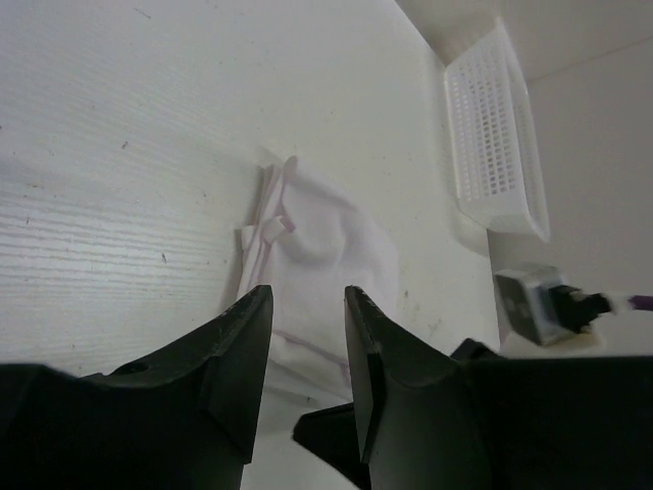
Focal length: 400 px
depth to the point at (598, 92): 29.1 inches.
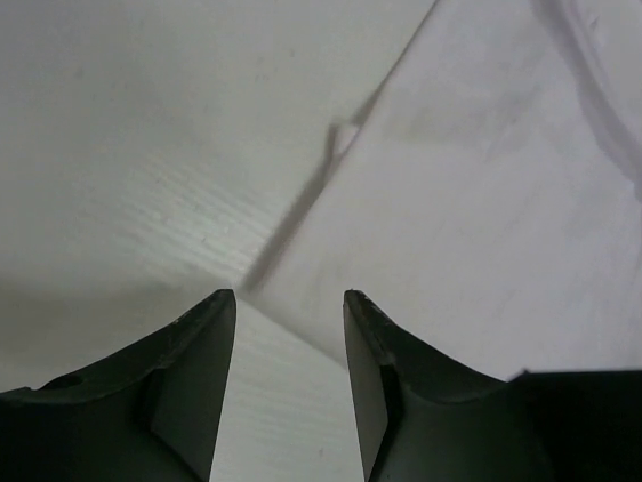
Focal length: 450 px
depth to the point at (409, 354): 3.5 inches.
